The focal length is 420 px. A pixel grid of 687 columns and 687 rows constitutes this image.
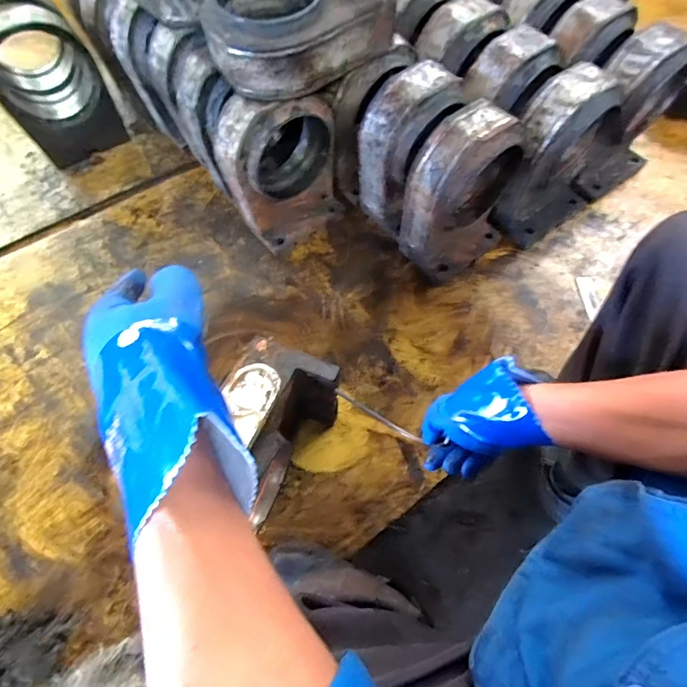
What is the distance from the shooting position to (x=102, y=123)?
1076 millimetres

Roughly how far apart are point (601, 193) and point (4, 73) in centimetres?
150.7

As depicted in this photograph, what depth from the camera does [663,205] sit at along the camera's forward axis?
3.494 feet

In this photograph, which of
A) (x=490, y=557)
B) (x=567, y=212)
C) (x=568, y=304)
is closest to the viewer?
(x=490, y=557)

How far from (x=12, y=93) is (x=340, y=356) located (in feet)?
3.252

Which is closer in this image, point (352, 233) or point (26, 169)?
point (352, 233)

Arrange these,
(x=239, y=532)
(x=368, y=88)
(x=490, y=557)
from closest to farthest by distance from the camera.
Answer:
(x=239, y=532)
(x=490, y=557)
(x=368, y=88)

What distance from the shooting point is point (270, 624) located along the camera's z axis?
198 mm

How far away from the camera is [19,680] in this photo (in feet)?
1.973

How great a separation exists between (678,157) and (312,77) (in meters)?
1.074

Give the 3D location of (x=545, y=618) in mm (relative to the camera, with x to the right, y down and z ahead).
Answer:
(157, 214, 328)

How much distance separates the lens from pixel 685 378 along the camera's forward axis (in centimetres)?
37.5

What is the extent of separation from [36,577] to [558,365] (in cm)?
100.3

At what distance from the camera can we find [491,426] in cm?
50.0

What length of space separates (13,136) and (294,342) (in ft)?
3.435

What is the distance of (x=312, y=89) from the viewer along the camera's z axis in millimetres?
729

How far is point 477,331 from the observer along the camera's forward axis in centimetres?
88.8

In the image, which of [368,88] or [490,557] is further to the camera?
[368,88]

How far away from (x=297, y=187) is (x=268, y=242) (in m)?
0.141

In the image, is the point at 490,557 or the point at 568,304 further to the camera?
the point at 568,304

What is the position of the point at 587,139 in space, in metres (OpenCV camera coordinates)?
(0.536, -0.447, 0.924)

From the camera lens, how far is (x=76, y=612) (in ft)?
2.167

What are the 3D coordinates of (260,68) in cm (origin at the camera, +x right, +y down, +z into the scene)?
(-13.3, -43.9, 67.3)
